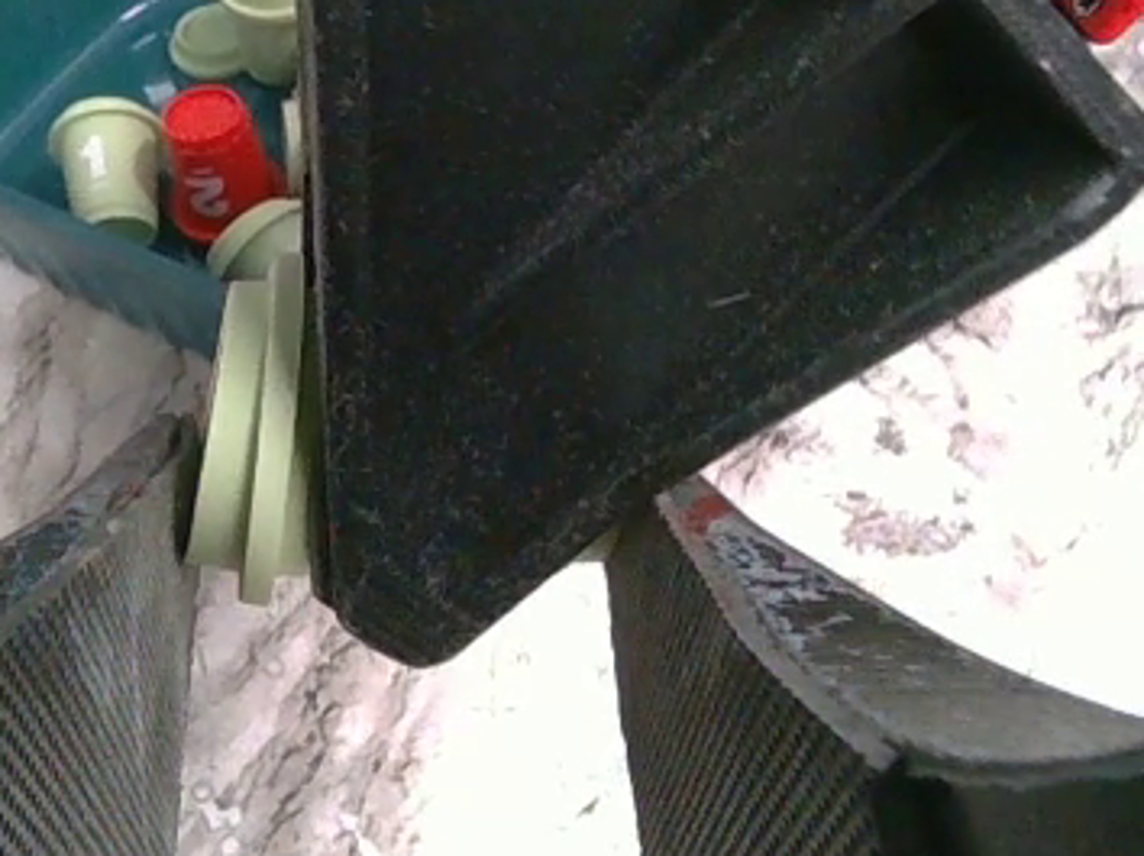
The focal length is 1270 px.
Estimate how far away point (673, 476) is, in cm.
11.4
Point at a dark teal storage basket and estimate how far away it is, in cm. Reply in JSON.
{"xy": [50, 8], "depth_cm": 44.0}
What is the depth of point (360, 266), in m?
0.103
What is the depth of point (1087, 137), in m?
0.091
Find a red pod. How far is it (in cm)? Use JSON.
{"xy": [214, 143], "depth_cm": 36.6}
